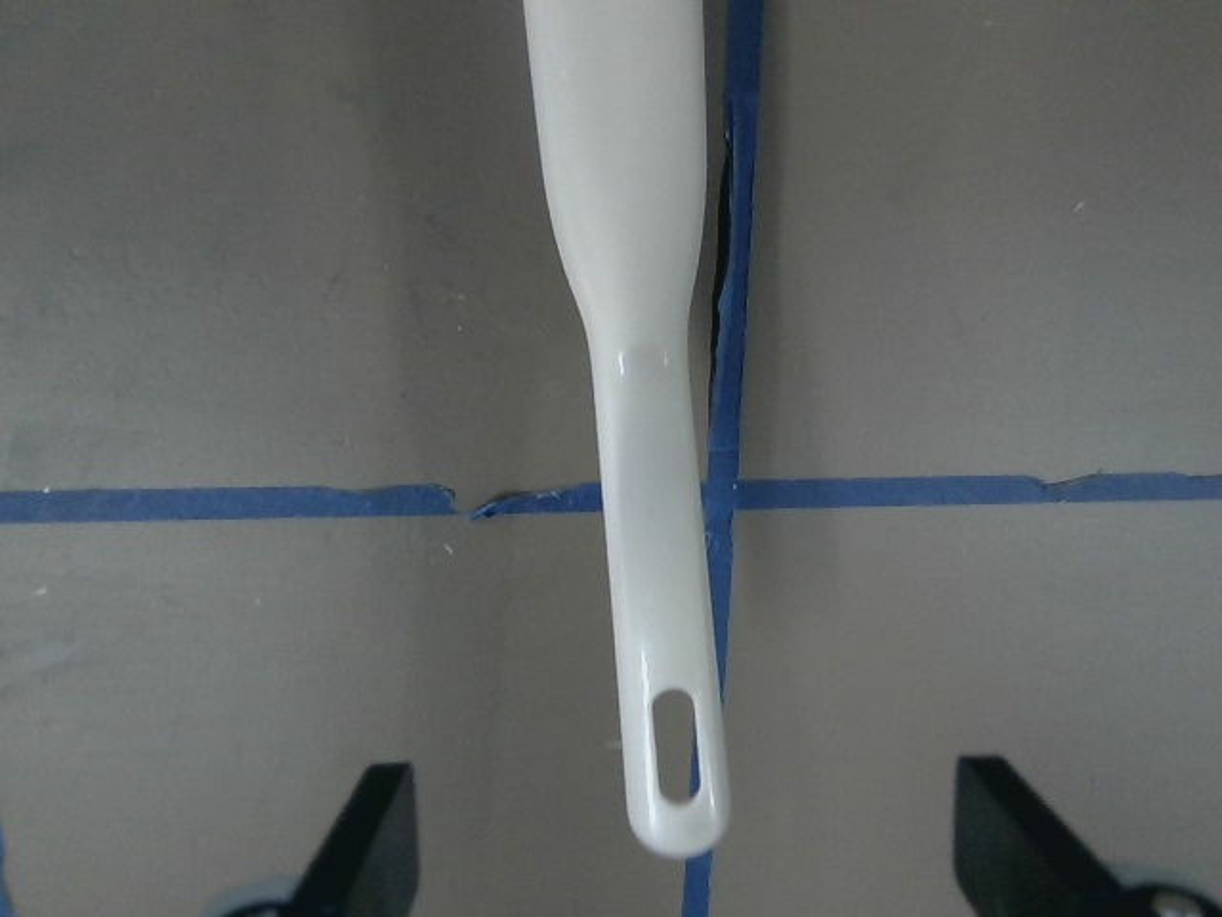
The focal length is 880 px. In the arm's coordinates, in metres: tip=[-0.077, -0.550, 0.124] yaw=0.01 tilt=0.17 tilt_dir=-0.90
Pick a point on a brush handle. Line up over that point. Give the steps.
Brush handle: at (617, 65)
Spot straight below the gripper: (647, 669)
Gap right in the image ~ -0.004 m
Gap up in the image ~ 0.133 m
Image right, in the arm's axes = (cos(yaw), sin(yaw)) = (cos(0.01), sin(0.01)) = (1.000, 0.010)
Image up, in the arm's axes = (-sin(yaw), cos(yaw)) = (-0.010, 1.000)
Move = gap right * image right + gap up * image up = -0.004 * (1.000, 0.010) + 0.133 * (-0.010, 1.000) = (-0.005, 0.133) m
Goal = tip + move = (-0.077, -0.550) + (-0.005, 0.133) = (-0.082, -0.417) m
Distance to move = sqrt((-0.005)**2 + 0.133**2) = 0.133 m
Lined up already (within 0.02 m)? 0.133 >= 0.02, so no
